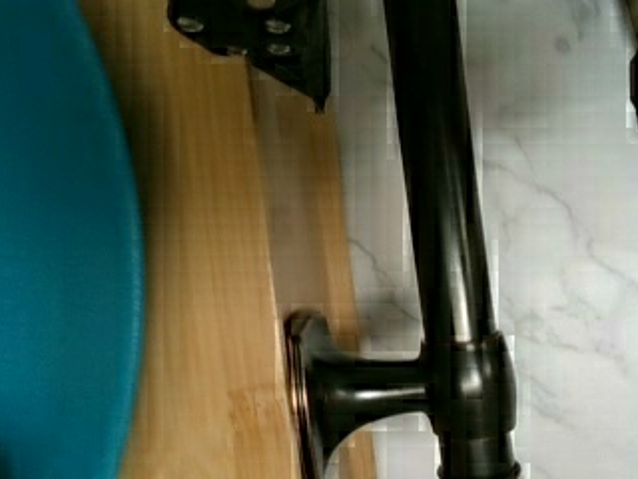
Prompt: Relative to the spot at (x=20, y=422), how far back does the spot at (x=529, y=36) sit, in meters? Answer in JSON.
Response: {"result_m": 0.112}

Prompt: Measure the straight-line distance from the spot at (x=395, y=34) to the spot at (x=529, y=36). (Unit: meters) Answer in JSON.
Response: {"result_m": 0.104}

Prompt: Tell me which of the spot at (x=395, y=34) and the spot at (x=196, y=200) sits nearer to the lens. Answer in JSON.
Response: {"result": "spot at (x=196, y=200)"}

Prompt: Give an estimate of the distance between the spot at (x=20, y=422) and the spot at (x=188, y=256). (Unit: meters) Answer in JSON.
Response: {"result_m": 0.053}

Prompt: the depth at the spot at (x=188, y=256), in meters? Answer in JSON.
Response: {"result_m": 0.147}

Prompt: What's the camera's distance to the spot at (x=54, y=122), in meters? Answer in JSON.
Response: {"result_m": 0.138}

Prompt: What's the distance from my viewpoint to the spot at (x=40, y=364), in meters? Answer in JSON.
Response: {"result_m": 0.144}

